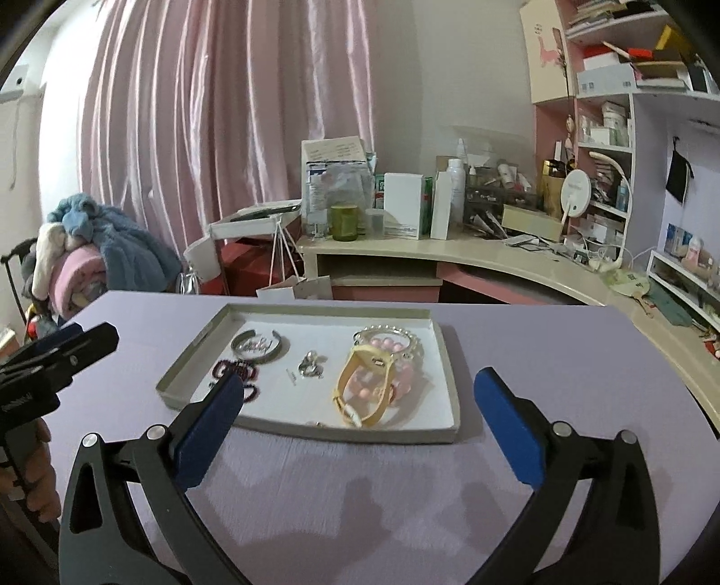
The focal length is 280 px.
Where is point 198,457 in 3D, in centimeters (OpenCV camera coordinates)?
(-5.0, 5.1, 6.4)

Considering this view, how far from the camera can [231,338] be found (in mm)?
351

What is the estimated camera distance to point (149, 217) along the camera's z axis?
1.030m

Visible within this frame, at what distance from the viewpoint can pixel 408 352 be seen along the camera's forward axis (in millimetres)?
305

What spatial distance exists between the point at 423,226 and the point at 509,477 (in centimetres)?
72.7

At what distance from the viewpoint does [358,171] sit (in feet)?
2.431

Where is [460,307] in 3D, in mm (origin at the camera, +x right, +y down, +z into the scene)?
(159, 23, 419)

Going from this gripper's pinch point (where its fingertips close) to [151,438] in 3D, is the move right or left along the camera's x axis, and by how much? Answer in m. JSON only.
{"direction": "left", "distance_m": 0.063}

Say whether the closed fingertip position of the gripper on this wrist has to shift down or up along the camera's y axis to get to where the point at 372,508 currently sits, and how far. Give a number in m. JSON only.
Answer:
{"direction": "down", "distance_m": 0.122}

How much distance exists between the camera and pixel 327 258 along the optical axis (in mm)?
780

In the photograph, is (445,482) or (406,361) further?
(406,361)

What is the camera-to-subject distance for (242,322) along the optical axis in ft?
1.249

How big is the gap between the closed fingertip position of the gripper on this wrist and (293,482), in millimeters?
134

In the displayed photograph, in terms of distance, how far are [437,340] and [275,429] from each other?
205 mm

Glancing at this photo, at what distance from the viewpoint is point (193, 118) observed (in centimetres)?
78.2

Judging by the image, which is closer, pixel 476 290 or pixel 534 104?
pixel 476 290

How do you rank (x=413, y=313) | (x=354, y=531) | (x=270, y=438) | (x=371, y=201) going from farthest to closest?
(x=371, y=201), (x=413, y=313), (x=270, y=438), (x=354, y=531)

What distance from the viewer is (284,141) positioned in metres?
0.925

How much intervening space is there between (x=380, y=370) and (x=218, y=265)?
61.4 cm

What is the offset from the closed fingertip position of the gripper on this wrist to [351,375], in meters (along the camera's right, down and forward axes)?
(-0.009, 0.049, 0.147)

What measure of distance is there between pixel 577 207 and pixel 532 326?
64.2cm

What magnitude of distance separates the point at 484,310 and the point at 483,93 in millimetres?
988

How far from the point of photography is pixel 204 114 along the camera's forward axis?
783 millimetres

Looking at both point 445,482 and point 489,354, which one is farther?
point 489,354

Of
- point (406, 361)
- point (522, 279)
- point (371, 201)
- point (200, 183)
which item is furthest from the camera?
point (200, 183)

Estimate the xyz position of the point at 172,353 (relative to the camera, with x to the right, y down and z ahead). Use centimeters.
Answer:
(-26.0, 8.4, 31.5)
